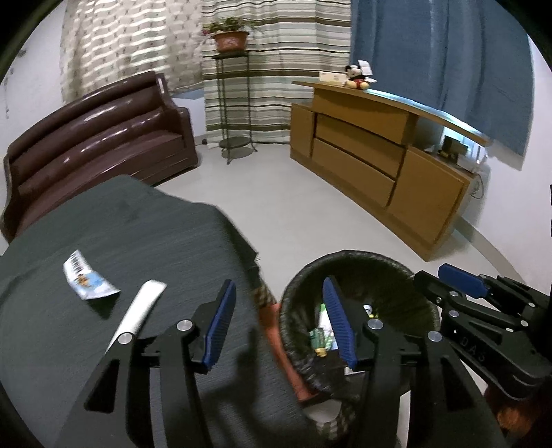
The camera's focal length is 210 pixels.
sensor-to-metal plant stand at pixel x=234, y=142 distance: 166.6 cm.
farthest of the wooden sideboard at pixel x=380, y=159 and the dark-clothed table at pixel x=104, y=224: The wooden sideboard.
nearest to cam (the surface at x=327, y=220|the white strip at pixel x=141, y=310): The white strip at pixel x=141, y=310.
